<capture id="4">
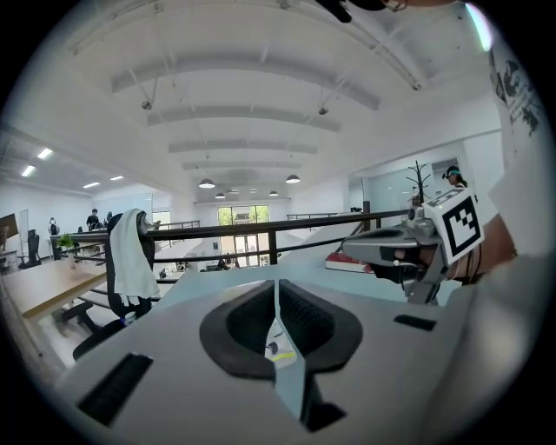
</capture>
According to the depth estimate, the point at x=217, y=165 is 4.88 meters from the camera.
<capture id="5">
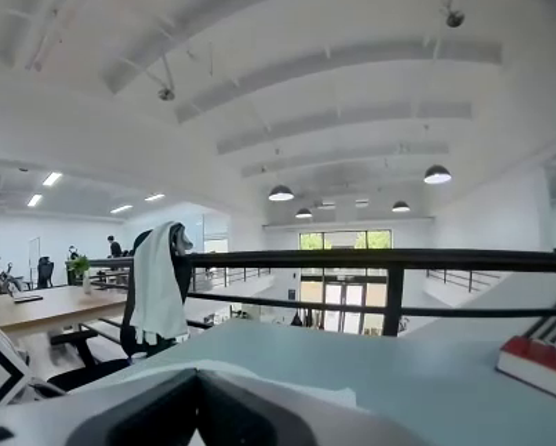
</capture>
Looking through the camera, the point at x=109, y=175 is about 2.31 meters away.
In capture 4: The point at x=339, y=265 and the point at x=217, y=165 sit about 5.60 meters from each other.
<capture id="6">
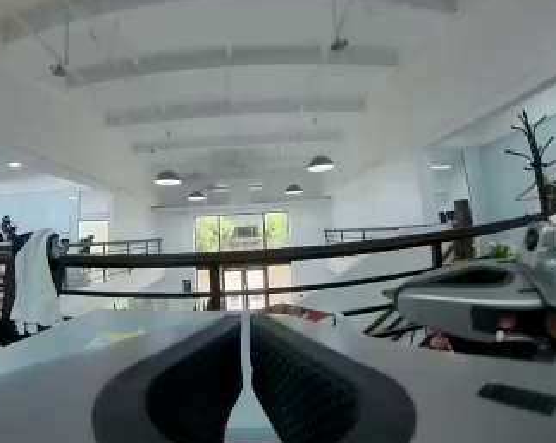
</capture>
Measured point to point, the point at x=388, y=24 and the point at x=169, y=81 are 3.58 meters apart.
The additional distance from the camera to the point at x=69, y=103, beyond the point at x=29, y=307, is 2.42 meters.
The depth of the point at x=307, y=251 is 1.44 meters.
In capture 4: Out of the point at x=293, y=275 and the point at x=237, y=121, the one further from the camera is the point at x=237, y=121.
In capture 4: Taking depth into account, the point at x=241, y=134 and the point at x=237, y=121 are 0.65 meters apart.
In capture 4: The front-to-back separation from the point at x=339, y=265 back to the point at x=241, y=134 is 3.11 meters.
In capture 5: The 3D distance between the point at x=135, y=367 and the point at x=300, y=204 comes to 6.60 meters.
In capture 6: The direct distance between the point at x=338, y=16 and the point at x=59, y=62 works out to 3.41 meters.
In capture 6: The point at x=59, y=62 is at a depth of 1.82 meters.
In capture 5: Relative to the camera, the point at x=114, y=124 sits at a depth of 2.43 meters.
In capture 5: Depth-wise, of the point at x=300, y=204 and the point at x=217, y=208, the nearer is the point at x=217, y=208.
